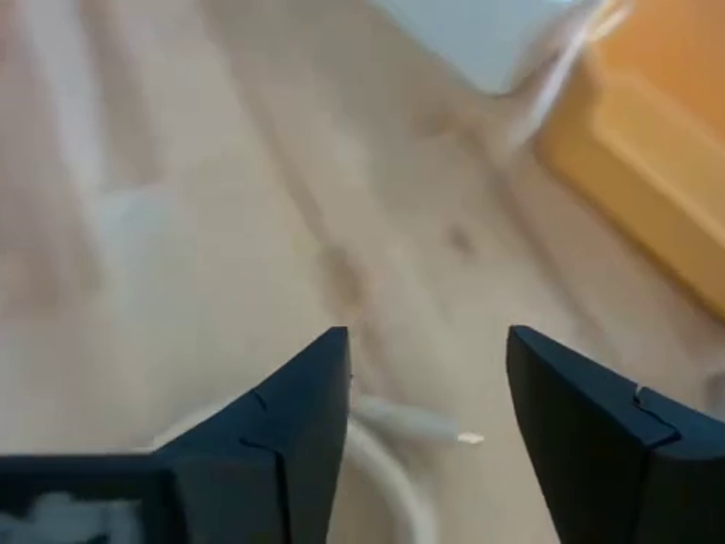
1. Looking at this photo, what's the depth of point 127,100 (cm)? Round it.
27
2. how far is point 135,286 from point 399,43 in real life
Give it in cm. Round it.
22
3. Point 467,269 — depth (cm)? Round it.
26
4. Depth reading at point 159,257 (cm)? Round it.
24
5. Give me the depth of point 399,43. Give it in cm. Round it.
32
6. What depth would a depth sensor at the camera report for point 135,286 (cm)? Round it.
23
